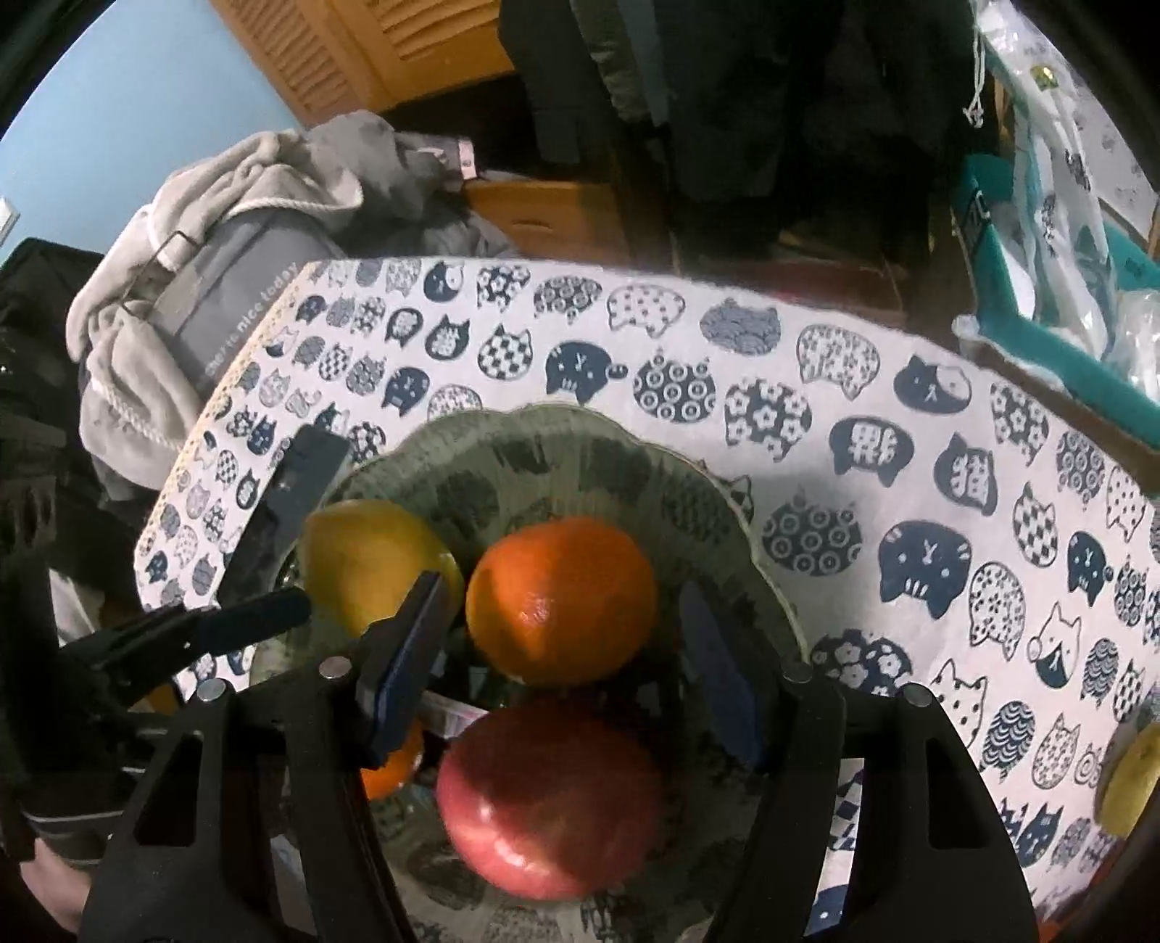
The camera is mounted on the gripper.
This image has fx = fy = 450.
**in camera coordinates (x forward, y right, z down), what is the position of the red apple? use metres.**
[0.100, -0.003, 0.092]

